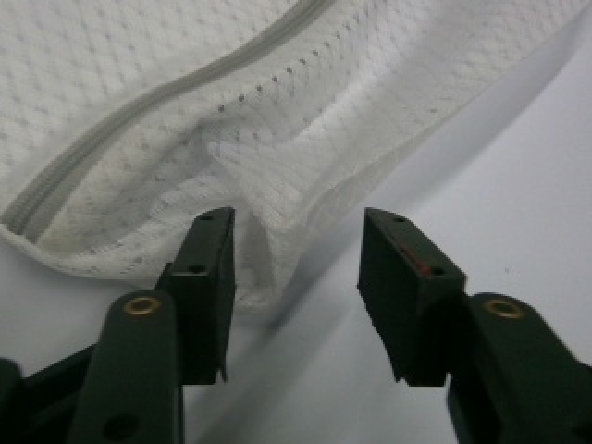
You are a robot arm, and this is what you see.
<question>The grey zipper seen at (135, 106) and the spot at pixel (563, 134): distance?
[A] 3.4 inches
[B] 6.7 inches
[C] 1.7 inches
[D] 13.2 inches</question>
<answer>B</answer>
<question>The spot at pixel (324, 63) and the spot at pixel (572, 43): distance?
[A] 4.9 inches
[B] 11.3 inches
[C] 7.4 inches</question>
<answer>A</answer>
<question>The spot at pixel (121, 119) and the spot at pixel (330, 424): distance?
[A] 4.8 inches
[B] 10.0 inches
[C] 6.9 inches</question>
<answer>A</answer>
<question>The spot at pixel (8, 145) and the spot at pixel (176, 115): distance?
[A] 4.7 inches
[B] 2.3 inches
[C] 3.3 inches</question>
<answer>B</answer>
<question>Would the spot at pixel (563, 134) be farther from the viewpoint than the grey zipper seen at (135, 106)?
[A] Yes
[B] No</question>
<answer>A</answer>
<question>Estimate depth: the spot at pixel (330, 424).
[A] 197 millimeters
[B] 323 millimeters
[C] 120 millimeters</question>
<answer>C</answer>
